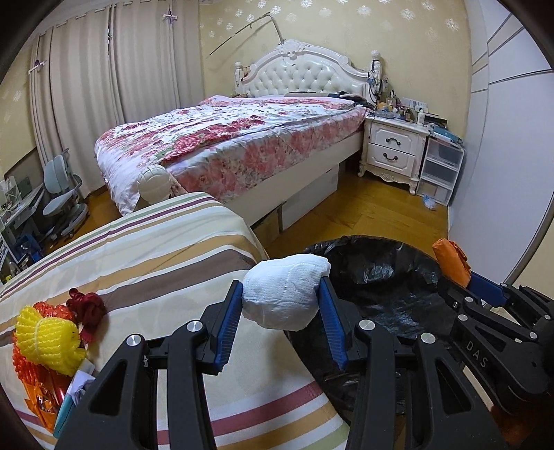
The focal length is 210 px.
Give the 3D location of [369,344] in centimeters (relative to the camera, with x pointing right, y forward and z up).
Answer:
(3.3, 6.5, -4.1)

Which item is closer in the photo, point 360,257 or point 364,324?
point 364,324

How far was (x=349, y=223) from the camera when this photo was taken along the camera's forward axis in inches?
49.59

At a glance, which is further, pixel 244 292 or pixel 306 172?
pixel 306 172

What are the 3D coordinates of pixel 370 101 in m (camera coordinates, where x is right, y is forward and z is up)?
(0.836, 1.565, 1.213)

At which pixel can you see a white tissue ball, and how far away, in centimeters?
(286, 294), 10.9 centimeters

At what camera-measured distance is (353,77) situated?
1.530 meters

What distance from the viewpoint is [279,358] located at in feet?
0.445

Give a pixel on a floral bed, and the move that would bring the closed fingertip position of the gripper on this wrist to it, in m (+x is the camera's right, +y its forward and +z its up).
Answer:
(242, 135), offset (-0.133, 0.568, 0.384)

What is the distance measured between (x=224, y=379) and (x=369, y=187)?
5.666 feet

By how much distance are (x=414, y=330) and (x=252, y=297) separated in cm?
29.5

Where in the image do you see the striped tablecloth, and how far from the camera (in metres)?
(166, 249), 0.225 metres

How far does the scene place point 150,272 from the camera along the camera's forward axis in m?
0.196

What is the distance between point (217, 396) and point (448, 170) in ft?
6.135

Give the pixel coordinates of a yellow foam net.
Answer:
(45,341)

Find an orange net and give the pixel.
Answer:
(24, 363)

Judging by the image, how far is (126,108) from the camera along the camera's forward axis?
174.7 cm

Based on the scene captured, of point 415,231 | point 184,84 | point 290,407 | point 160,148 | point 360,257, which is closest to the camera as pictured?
point 290,407

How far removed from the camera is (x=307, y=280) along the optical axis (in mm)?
113

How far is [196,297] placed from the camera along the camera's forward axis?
174 mm

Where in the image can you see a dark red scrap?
(87, 303)

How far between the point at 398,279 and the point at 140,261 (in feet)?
1.219

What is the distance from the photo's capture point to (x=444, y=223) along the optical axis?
1.209 metres
